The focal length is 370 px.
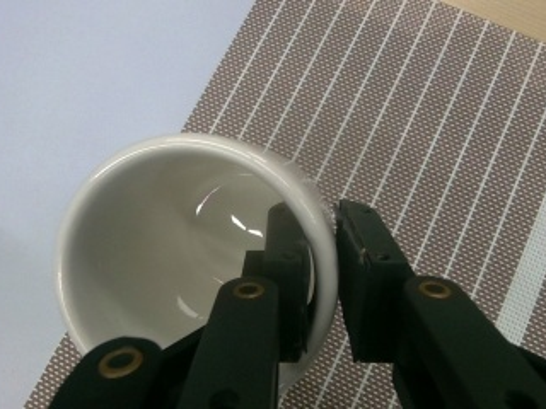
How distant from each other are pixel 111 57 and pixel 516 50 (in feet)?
0.612

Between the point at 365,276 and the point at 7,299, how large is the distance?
155mm

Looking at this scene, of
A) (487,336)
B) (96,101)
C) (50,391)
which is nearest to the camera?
(487,336)

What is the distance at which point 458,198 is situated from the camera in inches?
6.02

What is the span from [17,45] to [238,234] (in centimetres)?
14.4

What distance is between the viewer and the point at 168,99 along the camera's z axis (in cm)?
17.0

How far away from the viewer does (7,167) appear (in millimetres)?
168

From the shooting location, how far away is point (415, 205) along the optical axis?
154 millimetres

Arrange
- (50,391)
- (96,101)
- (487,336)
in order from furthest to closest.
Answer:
(96,101), (50,391), (487,336)

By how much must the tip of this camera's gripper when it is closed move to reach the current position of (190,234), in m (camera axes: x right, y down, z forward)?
(-0.045, 0.005, 0.034)

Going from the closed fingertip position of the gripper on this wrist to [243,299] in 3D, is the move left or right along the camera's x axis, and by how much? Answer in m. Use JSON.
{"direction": "left", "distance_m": 0.018}

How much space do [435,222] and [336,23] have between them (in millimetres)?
102

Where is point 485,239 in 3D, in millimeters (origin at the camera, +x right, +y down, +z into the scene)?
(87, 14, 149)

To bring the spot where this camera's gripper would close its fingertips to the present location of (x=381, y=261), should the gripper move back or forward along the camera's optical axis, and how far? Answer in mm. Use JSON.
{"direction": "back", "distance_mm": 39}

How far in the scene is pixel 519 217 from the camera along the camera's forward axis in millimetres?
150

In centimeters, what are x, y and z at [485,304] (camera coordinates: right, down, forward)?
(8.5, 4.0, 14.4)

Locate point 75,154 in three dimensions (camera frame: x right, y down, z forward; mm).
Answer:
(-88, -22, 167)

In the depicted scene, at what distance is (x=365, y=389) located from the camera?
141 mm

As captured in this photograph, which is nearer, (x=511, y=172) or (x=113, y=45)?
(x=511, y=172)

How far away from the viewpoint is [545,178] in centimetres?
15.2

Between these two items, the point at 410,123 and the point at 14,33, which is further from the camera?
the point at 14,33

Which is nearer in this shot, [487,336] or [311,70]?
[487,336]

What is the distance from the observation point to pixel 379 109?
16.3 cm

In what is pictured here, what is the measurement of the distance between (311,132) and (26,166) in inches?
5.02

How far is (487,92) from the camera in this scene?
161mm

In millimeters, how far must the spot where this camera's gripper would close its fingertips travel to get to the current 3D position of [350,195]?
50
